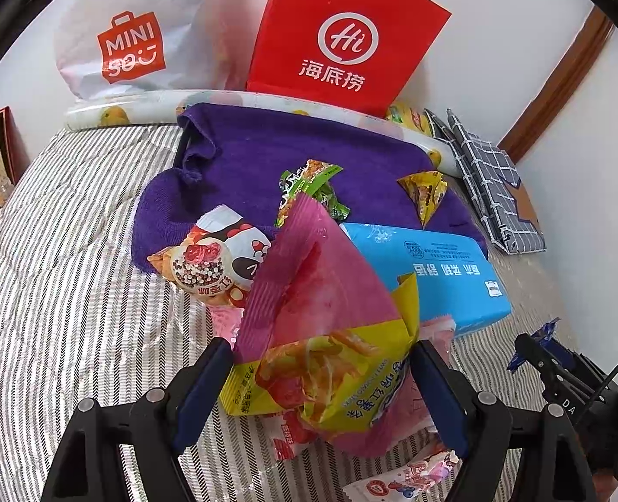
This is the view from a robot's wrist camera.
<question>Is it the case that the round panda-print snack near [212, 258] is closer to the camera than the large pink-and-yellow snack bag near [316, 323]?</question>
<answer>no</answer>
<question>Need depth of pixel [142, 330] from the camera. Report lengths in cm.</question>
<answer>approximately 14.3 cm</answer>
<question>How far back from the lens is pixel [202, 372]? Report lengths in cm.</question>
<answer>approximately 8.1 cm</answer>
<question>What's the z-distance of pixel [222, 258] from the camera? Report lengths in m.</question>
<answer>approximately 0.119 m</answer>
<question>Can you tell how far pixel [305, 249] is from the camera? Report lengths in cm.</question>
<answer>approximately 10.1 cm</answer>
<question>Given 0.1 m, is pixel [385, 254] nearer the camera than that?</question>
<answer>no</answer>
